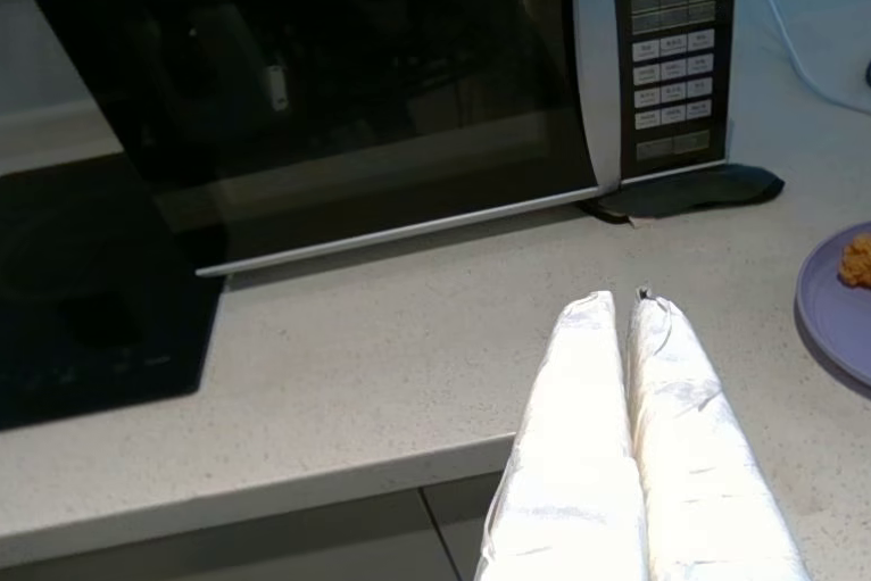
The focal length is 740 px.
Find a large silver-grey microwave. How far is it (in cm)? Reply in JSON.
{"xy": [358, 97], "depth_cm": 56.3}
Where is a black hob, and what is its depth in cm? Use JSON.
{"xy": [56, 326], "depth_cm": 68.5}
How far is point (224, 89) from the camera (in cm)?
54.2
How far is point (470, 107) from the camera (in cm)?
58.4
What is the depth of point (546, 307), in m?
0.605
